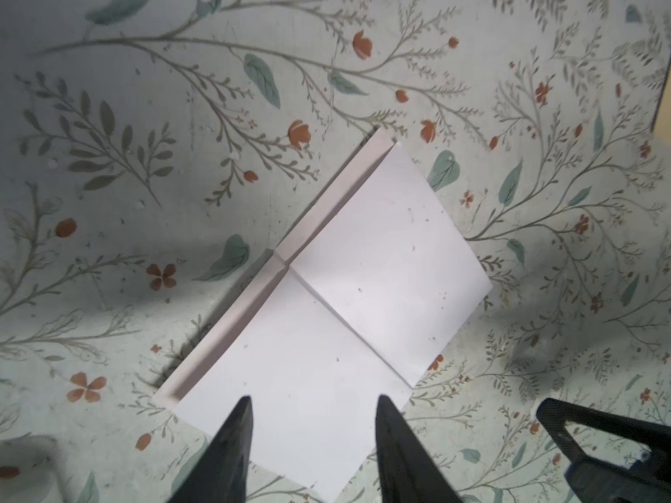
In this picture, how far from the camera is the letter located at (345, 305)? -> ~16.1 cm
Depth of the spot at (304, 388) from the viewer? -> ~15.9 cm
Estimate how far from the lens the spot at (165, 295) is. -> ~12.1 cm
which is nearer, the spot at (235, 271) or the spot at (463, 302) -> The spot at (235, 271)
Is the spot at (615, 70) nearer to the camera than the spot at (310, 142), or the other way round? -> The spot at (310, 142)
In this picture, how far from the camera is the spot at (561, 90)? -> ~20.7 cm
